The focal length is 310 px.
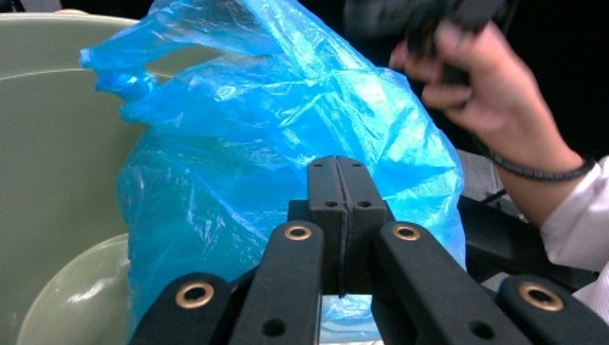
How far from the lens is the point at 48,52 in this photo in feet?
0.594

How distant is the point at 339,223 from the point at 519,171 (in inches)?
12.70

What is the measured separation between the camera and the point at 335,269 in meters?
0.080

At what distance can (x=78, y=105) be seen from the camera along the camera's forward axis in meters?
0.205

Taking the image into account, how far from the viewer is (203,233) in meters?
0.117

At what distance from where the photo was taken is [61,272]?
25.8 centimetres

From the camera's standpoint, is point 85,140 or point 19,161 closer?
point 19,161

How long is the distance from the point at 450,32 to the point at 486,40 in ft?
0.103

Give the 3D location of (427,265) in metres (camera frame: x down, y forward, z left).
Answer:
(0.018, 0.060, -0.024)

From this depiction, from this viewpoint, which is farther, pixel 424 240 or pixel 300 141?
pixel 300 141

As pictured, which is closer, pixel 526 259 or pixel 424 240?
pixel 424 240

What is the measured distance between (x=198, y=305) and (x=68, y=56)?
0.207 m

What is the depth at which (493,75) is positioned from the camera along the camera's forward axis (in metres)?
0.264

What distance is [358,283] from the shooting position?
0.081 m

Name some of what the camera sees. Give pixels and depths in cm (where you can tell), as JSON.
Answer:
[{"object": "bin wall", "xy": [50, 144], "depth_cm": 20.5}, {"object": "blue film", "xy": [275, 130]}]

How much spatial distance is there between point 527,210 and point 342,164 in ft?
1.151

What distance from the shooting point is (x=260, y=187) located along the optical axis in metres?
0.118

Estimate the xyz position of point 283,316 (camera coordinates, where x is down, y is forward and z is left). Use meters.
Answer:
(0.023, 0.050, 0.003)
